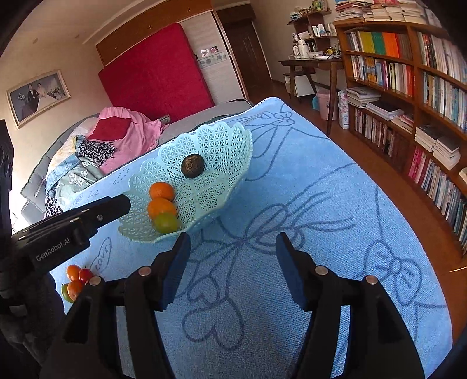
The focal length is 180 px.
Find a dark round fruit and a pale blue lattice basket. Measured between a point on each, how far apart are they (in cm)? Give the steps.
Dark round fruit: at (192, 167), depth ~ 28.1 cm
Pale blue lattice basket: at (226, 147), depth ~ 27.6 cm
Gap in the image plane ~ 6.2 cm
Depth gap = 28.1 - 27.6 = 0.5 cm
Straight-line distance = sqrt(gap in the image plane**2 + depth gap**2) = sqrt(6.2**2 + 0.5**2) = 6.2 cm
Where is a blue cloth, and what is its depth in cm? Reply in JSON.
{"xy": [234, 321], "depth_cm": 12.2}
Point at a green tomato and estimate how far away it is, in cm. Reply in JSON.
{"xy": [166, 223], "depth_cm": 20.1}
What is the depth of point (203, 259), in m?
0.184
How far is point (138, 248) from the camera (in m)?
0.229
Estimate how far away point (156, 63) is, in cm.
223.7
